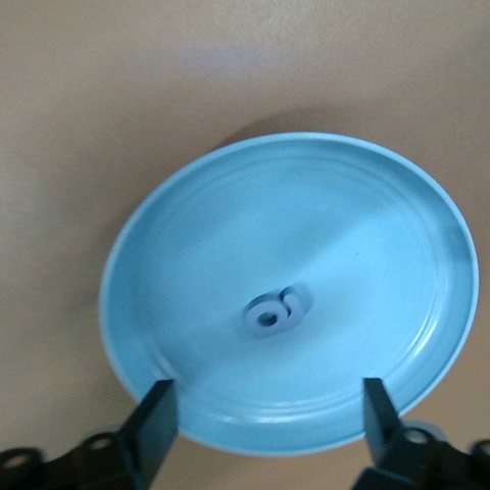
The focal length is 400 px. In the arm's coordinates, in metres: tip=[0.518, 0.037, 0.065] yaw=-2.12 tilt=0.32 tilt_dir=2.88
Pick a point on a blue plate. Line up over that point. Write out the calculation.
Blue plate: at (329, 216)
Spot straight below the gripper: (264, 311)
Gap right in the picture ≈ 0.035 m
Gap up in the picture ≈ 0.052 m
Picture right, in the arm's axes = (cos(yaw), sin(yaw)) = (cos(-2.12), sin(-2.12)) = (-0.522, -0.853)
Picture up, in the arm's axes = (-sin(yaw), cos(yaw)) = (0.853, -0.522)
Move = gap right · picture right + gap up · picture up = 0.035 · (-0.522, -0.853) + 0.052 · (0.853, -0.522) = (0.026, -0.057) m
Goal = tip + move = (0.518, 0.037) + (0.026, -0.057) = (0.544, -0.020) m
Length of the move = √(0.026² + (-0.057)²) = 0.063 m
Lined up already (within 0.02 m)? 0.063 ≥ 0.02, so no
